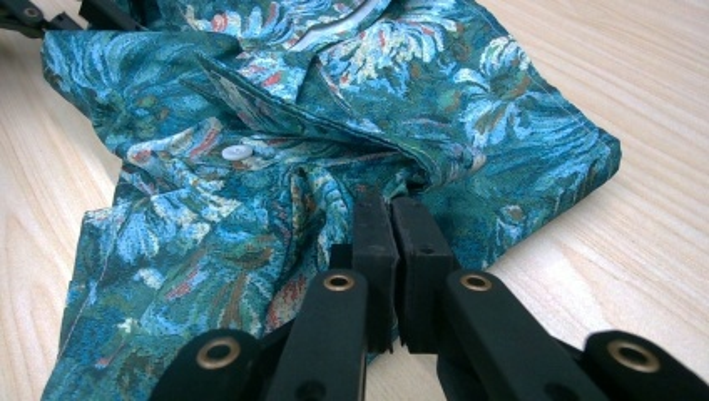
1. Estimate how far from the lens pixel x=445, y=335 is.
72 mm
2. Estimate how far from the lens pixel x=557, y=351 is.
52 mm
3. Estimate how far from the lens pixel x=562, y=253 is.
164 mm
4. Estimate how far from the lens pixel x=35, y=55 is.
260 mm
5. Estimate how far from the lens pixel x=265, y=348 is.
61 mm
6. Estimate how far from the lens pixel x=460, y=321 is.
62 mm
